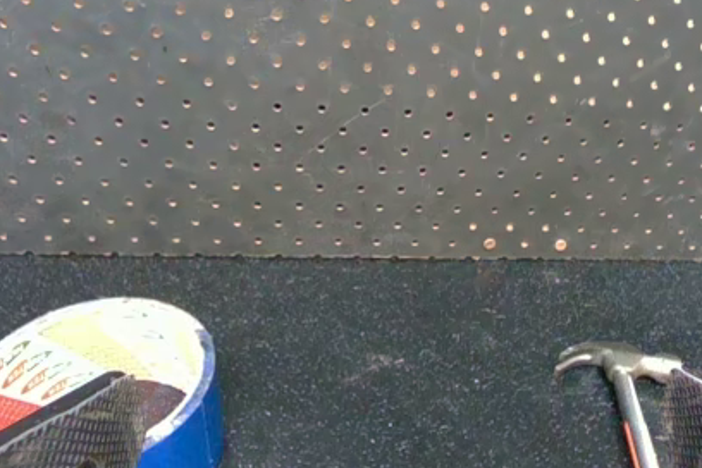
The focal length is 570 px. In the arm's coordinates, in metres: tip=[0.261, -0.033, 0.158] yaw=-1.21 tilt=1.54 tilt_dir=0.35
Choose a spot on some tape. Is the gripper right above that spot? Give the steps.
Tape: at (114, 341)
Where the gripper would land: below the picture
Offset right in the picture ≈ -0.124 m
Offset up in the picture ≈ 0.117 m
Picture right, in the arm's axes = (cos(yaw), sin(yaw)) = (cos(-1.21), sin(-1.21)) = (0.353, -0.936)
Picture up, in the arm's axes = (-sin(yaw), cos(yaw)) = (0.936, 0.353)
Move = offset right × picture right + offset up × picture up = -0.124 × (0.353, -0.936) + 0.117 × (0.936, 0.353) = (0.066, 0.157) m
Target = tip + move = (0.261, -0.033) + (0.066, 0.157) = (0.327, 0.124) m
Length of the move = √(0.066² + 0.157²) = 0.170 m
Lined up (within 0.02 m)? 0.170 ≥ 0.02, so no
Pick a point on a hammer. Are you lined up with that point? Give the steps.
Hammer: at (630, 393)
Where the gripper would land: below the picture
Offset right in the picture ≈ 0.127 m
Offset up in the picture ≈ 0.130 m
Picture right, in the arm's axes = (cos(yaw), sin(yaw)) = (cos(-1.21), sin(-1.21)) = (0.353, -0.936)
Picture up, in the arm's axes = (-sin(yaw), cos(yaw)) = (0.936, 0.353)
Move = offset right × picture right + offset up × picture up = 0.127 × (0.353, -0.936) + 0.130 × (0.936, 0.353) = (0.167, -0.073) m
Target = tip + move = (0.261, -0.033) + (0.167, -0.073) = (0.428, -0.106) m
Length of the move = √(0.167² + (-0.073)²) = 0.182 m
Lined up (within 0.02 m)? 0.182 ≥ 0.02, so no
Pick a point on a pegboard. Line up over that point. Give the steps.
Pegboard: at (374, 83)
Where the gripper would land: below the picture
Offset right in the picture ≈ -0.019 m
Offset up in the picture ≈ 0.247 m
Picture right, in the arm's axes = (cos(yaw), sin(yaw)) = (cos(-1.21), sin(-1.21)) = (0.353, -0.936)
Picture up, in the arm's axes = (-sin(yaw), cos(yaw)) = (0.936, 0.353)
Move = offset right × picture right + offset up × picture up = -0.019 × (0.353, -0.936) + 0.247 × (0.936, 0.353) = (0.224, 0.105) m
Target = tip + move = (0.261, -0.033) + (0.224, 0.105) = (0.485, 0.072) m
Length of the move = √(0.224² + 0.105²) = 0.247 m
Lined up already (within 0.02 m)? 0.247 ≥ 0.02, so no
